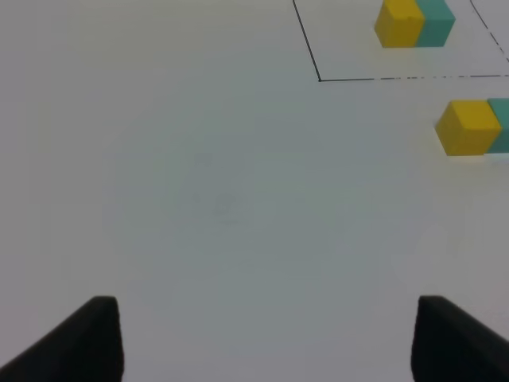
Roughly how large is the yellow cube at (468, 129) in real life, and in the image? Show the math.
Actual size ≈ 5.4 cm
Edges: (468, 100), (468, 154)
Size in pixels = 154 - 100 = 54 px
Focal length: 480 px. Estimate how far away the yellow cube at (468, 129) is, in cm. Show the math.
Depth = focal length × actual size / size in pixels = 480 × 5.4 / 54 = 48.0 cm
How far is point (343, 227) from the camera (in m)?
0.43
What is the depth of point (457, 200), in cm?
45.3
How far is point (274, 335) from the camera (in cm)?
36.3
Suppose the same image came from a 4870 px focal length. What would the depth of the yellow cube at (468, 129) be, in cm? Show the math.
Depth = focal length × actual size / size in pixels = 4870 × 5.4 / 54 = 487.0 cm
